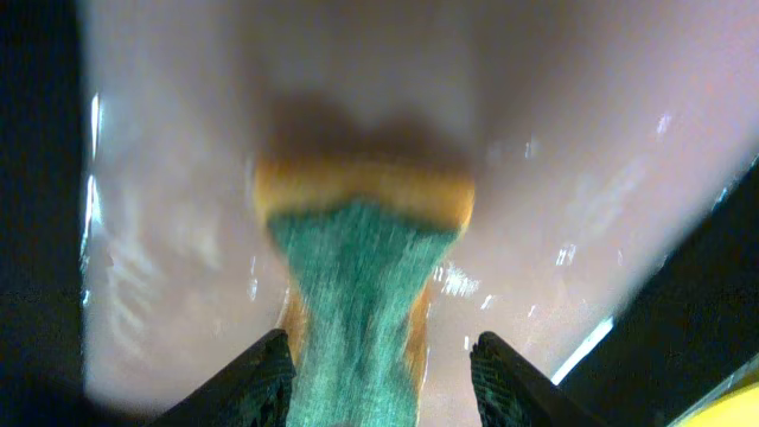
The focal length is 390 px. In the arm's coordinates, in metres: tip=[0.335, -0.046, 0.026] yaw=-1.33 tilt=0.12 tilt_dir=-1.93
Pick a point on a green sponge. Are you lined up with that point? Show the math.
Green sponge: at (355, 320)
Going straight down, the gripper lands at: (373, 300)
Error right in the picture ≈ -0.006 m
Error up in the picture ≈ -0.007 m
Picture right, in the arm's axes = (cos(yaw), sin(yaw)) = (cos(-1.33), sin(-1.33)) = (0.238, -0.971)
Picture up, in the arm's axes = (-sin(yaw), cos(yaw)) = (0.971, 0.238)
Move = error right * picture right + error up * picture up = -0.006 * (0.238, -0.971) + (-0.007) * (0.971, 0.238) = (-0.008, 0.004) m
Target = tip + move = (0.335, -0.046) + (-0.008, 0.004) = (0.327, -0.042) m
Length of the move = sqrt((-0.008)^2 + 0.004^2) = 0.009 m
Lined up (within 0.02 m)? 0.009 < 0.02, so yes
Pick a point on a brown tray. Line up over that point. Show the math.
Brown tray: at (178, 178)
Going straight down, the gripper lands at: (373, 300)
Error right in the picture ≈ -0.050 m
Error up in the picture ≈ 0.034 m
Picture right, in the arm's axes = (cos(yaw), sin(yaw)) = (cos(-1.33), sin(-1.33)) = (0.238, -0.971)
Picture up, in the arm's axes = (-sin(yaw), cos(yaw)) = (0.971, 0.238)
Move = error right * picture right + error up * picture up = -0.050 * (0.238, -0.971) + 0.034 * (0.971, 0.238) = (0.021, 0.057) m
Target = tip + move = (0.335, -0.046) + (0.021, 0.057) = (0.356, 0.011) m
Length of the move = sqrt(0.021^2 + 0.057^2) = 0.061 m
Lined up before moving (within 0.02 m)? 0.061 >= 0.02, so no
